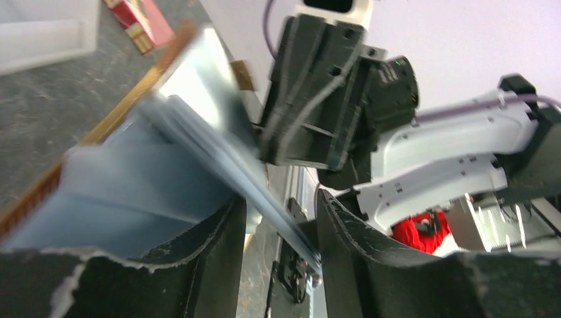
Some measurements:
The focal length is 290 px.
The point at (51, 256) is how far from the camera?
~3.4 cm
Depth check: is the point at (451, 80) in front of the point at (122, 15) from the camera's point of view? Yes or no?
No
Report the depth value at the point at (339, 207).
~11.4 cm
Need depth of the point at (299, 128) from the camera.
~16.5 cm
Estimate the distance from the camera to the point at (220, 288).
~8.5 cm
